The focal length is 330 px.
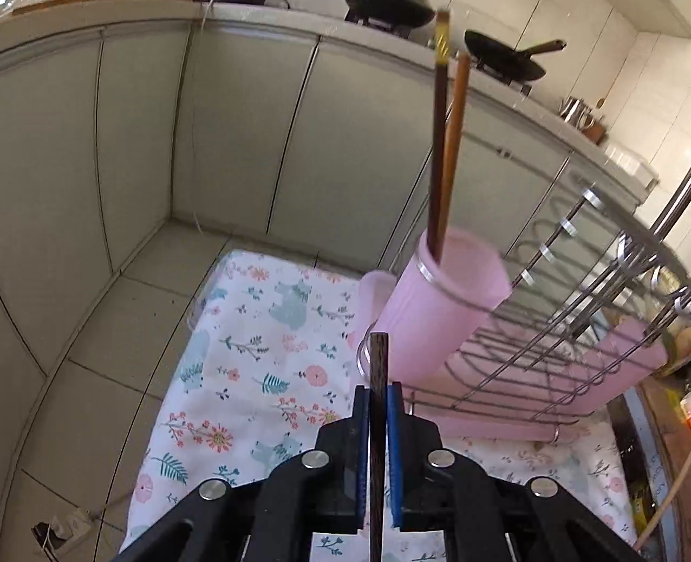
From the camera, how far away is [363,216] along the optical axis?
103.0cm

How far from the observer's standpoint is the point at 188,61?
727mm

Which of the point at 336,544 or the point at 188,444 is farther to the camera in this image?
the point at 188,444

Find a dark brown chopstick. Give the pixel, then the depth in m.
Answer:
(375, 548), 0.113 m

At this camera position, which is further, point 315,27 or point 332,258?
point 332,258

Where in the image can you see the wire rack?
[566,342]

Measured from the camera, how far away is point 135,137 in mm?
683

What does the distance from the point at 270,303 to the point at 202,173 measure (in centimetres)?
83.9

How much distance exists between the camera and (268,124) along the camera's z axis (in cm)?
86.0

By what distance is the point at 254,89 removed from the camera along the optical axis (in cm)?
79.1

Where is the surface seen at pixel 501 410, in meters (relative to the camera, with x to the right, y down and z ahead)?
(0.143, 0.118, 0.266)

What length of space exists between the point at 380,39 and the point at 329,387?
810 millimetres

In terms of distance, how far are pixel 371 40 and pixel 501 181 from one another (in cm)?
54.7

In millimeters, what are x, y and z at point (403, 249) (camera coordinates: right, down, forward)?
(190, -107, 1093)

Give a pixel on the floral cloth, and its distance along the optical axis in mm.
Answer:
[268, 363], 278 mm

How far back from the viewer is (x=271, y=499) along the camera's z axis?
0.061 m

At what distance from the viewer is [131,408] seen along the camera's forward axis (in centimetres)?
61.5

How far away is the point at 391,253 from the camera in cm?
110.9

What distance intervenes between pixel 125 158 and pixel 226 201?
1.308 ft

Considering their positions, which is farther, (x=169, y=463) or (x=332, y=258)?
(x=332, y=258)

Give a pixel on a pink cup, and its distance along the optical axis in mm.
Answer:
(439, 315), 180 mm
